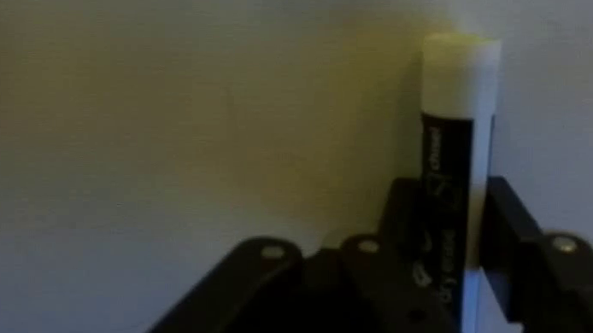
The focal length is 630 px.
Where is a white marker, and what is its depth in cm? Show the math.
Position in the image: (460, 69)
Endpoints: (421, 186), (485, 191)
Apparent size = √((485 − 421)² + (191 − 186)²) = 64 px
Real size ≈ 1.6 cm
Depth = focal length × real size ÷ apparent size = 630 × 1.6 ÷ 64 = 15.8 cm
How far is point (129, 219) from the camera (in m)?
0.163
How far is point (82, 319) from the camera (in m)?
0.169
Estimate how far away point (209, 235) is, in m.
0.166
